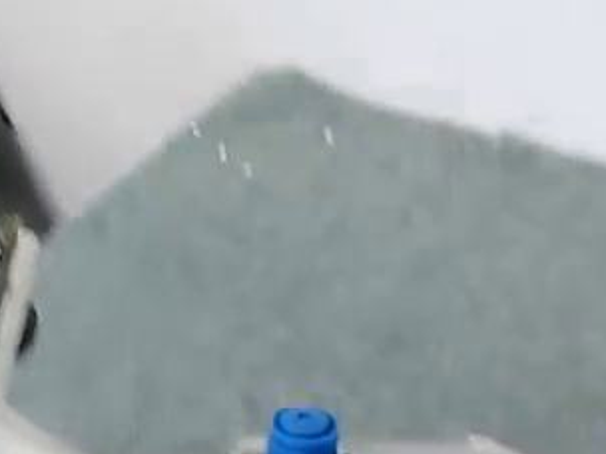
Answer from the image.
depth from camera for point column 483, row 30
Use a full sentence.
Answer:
Point column 483, row 30 is at a depth of 70.4 cm.
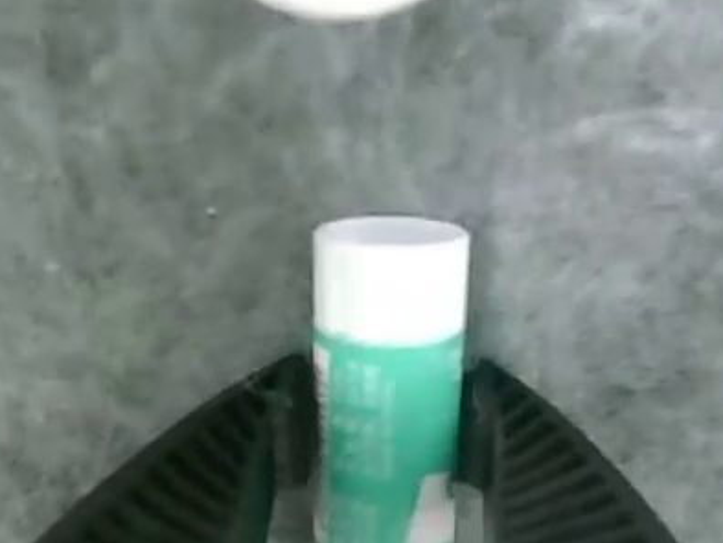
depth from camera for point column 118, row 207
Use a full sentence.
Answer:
Point column 118, row 207 is at a depth of 11.3 cm.
